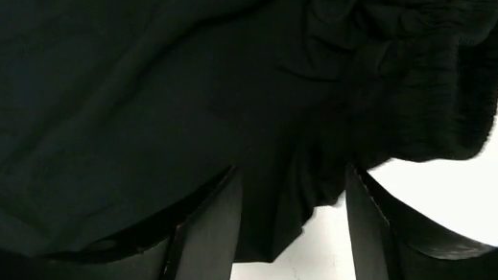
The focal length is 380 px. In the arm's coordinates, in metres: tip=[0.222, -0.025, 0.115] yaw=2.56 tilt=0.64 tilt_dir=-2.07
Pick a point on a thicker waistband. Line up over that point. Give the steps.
Thicker waistband: pixel (450, 83)
Going straight down, the gripper lands at: (306, 126)
Gap right in the image ≈ 0.069 m
Gap up in the image ≈ 0.030 m
Image right, in the arm's axes = (cos(yaw), sin(yaw)) = (cos(2.56), sin(2.56)) = (-0.836, 0.549)
Image up, in the arm's axes = (-sin(yaw), cos(yaw)) = (-0.549, -0.836)
Move = gap right * image right + gap up * image up = 0.069 * (-0.836, 0.549) + 0.030 * (-0.549, -0.836) = (-0.074, 0.013) m
Goal = tip + move = (0.222, -0.025) + (-0.074, 0.013) = (0.148, -0.012) m
Length of the move = sqrt((-0.074)^2 + 0.013^2) = 0.075 m
Lined up to begin with (within 0.02 m)? 0.075 >= 0.02, so no
